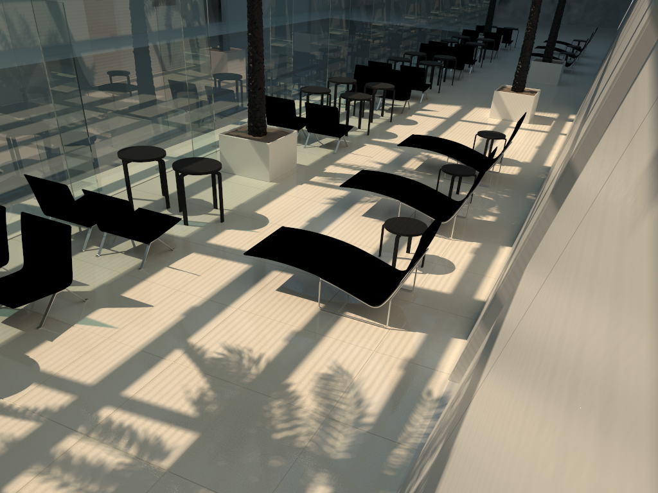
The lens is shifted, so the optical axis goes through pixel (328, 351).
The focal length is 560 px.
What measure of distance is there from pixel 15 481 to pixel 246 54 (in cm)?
951

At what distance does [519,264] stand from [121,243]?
5.23 metres

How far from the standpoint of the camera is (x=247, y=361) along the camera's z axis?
549 centimetres

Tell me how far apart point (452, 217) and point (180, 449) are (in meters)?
5.23

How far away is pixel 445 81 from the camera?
720 inches

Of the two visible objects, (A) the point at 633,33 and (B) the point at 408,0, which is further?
(B) the point at 408,0

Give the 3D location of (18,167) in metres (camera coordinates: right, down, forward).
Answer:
(-3.97, -2.34, 7.17)

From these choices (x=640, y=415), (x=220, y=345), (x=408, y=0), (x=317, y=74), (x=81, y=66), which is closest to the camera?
(x=640, y=415)

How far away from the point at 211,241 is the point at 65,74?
267 cm

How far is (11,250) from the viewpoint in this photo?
7098 millimetres

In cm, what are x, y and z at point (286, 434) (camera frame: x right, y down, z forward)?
(-35, 71, 469)

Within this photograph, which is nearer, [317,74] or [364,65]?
[317,74]

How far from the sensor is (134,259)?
23.3ft

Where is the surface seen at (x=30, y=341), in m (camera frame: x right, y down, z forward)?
(-2.96, -0.09, 5.55)

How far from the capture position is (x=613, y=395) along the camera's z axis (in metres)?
0.47

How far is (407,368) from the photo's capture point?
5.53 metres

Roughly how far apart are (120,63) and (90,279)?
12.1 feet

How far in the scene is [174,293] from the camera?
645 centimetres

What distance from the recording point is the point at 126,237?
271 inches

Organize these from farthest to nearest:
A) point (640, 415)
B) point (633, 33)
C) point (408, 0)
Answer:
point (408, 0) > point (633, 33) > point (640, 415)

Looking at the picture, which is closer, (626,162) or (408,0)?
(626,162)

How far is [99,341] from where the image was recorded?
562cm

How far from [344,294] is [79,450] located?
3.42m
